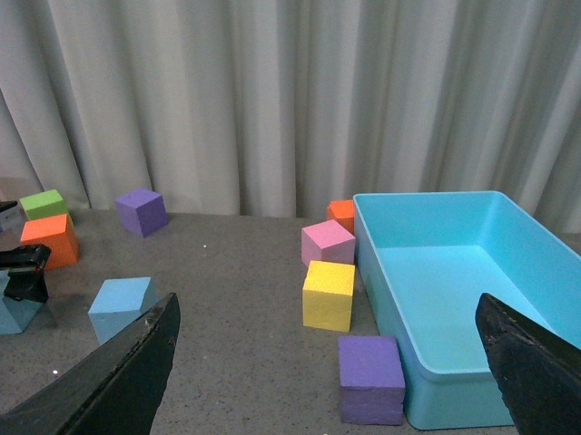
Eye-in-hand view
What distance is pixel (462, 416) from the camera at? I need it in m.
Roughly 0.330 m
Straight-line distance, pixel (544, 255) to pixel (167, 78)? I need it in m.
Roughly 0.619 m
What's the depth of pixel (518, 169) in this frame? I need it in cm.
Roughly 66.4 cm
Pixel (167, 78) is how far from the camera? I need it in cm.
Roughly 59.9 cm
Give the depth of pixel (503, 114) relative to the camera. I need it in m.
Roughly 0.589 m
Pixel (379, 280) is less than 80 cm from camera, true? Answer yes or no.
Yes
